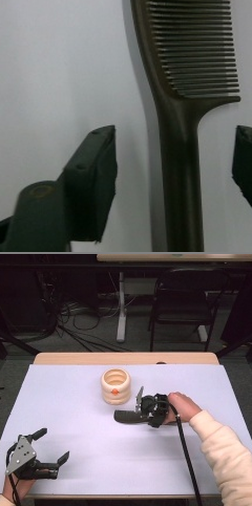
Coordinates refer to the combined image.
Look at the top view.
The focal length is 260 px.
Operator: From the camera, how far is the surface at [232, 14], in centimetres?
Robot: Its depth is about 12.8 cm.
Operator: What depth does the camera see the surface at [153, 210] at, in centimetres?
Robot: Somewhere near 13.1 cm.
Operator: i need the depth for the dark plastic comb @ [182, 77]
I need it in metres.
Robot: Around 0.105 m.
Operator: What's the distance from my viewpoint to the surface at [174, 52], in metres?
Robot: Approximately 0.104 m.
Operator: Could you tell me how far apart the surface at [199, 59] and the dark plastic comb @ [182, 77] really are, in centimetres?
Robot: I get 1.2 cm.
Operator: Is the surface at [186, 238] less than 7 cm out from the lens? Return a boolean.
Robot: False
